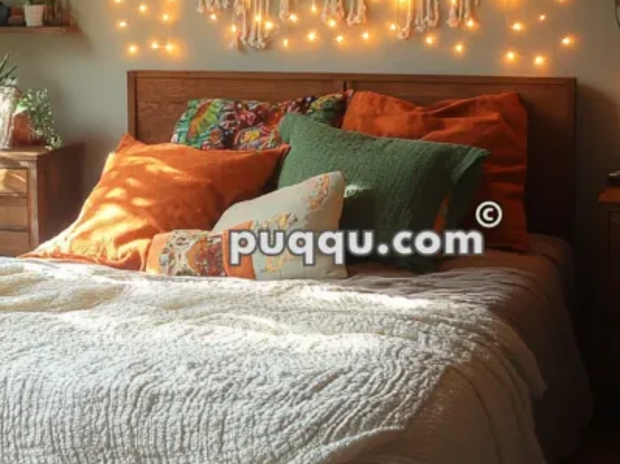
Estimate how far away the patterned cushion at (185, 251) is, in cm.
397.9
